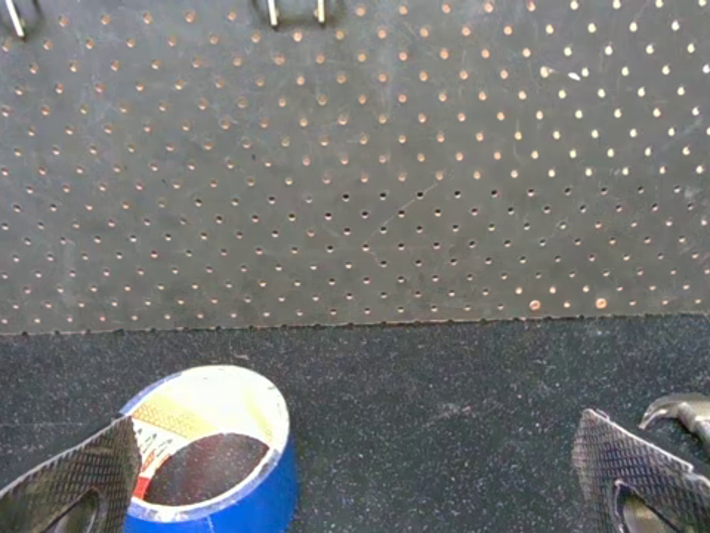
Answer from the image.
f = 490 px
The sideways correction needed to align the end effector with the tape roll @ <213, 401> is 87 mm left.
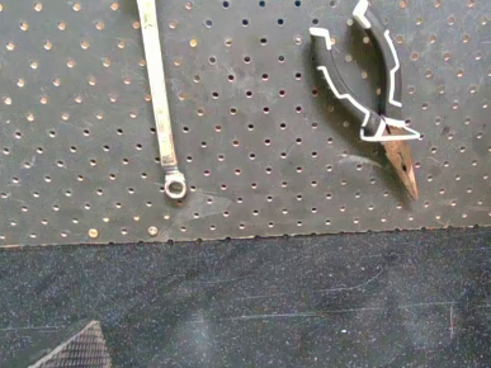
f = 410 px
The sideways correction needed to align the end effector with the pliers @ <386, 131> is 57 mm right.
